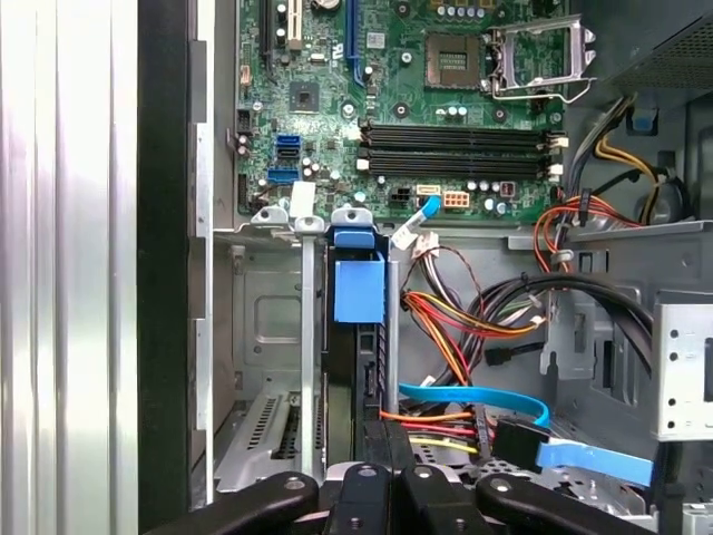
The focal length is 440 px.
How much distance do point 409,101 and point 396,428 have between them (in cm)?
25.3

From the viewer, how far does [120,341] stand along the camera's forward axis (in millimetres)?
336

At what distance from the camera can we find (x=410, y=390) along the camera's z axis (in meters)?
0.241

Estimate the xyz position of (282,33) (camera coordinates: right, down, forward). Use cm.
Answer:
(-5.2, -16.9, 30.8)

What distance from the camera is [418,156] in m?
0.321

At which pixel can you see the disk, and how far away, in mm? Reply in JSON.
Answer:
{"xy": [359, 373], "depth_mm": 193}

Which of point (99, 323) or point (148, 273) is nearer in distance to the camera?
point (148, 273)

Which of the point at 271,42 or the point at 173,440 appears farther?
the point at 271,42

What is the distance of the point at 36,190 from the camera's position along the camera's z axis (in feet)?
1.077

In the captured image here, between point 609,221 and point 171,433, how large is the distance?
0.954 feet

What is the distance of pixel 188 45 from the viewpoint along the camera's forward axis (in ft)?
0.547

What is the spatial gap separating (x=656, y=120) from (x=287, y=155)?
0.964 feet

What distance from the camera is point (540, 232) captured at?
33.2 cm

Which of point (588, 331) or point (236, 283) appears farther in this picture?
point (236, 283)

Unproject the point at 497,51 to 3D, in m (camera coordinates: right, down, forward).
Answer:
(0.104, -0.164, 0.324)

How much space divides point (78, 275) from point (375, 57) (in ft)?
0.912

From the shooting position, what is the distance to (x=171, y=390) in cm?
16.7

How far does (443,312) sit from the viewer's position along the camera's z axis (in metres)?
0.276
